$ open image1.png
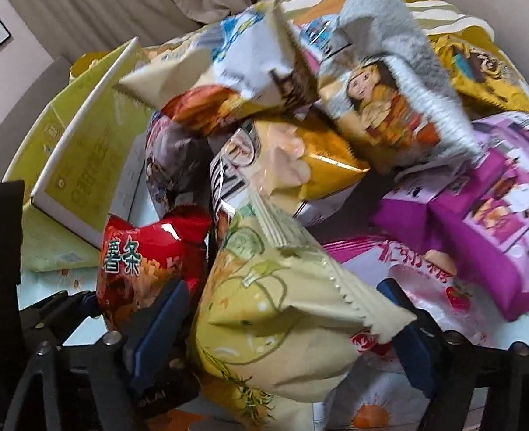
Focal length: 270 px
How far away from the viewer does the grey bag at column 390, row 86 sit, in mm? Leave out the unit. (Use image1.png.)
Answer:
100
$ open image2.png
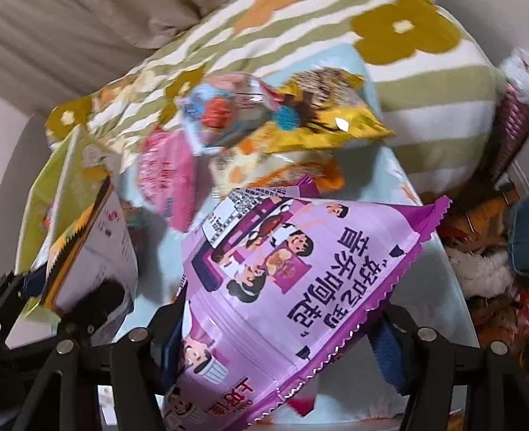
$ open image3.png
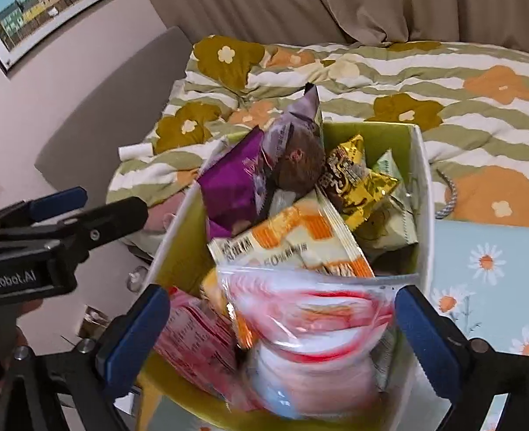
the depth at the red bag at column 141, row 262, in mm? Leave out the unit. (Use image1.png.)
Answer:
148
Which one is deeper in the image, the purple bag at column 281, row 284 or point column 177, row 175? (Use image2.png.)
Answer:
point column 177, row 175
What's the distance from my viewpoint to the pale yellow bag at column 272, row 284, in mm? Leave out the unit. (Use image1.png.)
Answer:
85
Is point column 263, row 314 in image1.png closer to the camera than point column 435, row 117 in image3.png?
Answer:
Yep
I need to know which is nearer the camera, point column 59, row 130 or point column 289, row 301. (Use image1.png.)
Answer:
point column 289, row 301
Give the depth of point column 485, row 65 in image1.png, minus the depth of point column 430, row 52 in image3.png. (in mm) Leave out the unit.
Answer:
-611
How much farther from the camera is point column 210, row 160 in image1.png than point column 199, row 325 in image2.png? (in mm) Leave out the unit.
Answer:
109
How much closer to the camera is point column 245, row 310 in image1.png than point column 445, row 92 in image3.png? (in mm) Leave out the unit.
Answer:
553
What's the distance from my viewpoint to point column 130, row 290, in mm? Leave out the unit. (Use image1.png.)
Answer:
150
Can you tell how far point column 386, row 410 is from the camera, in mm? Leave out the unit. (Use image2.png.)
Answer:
135
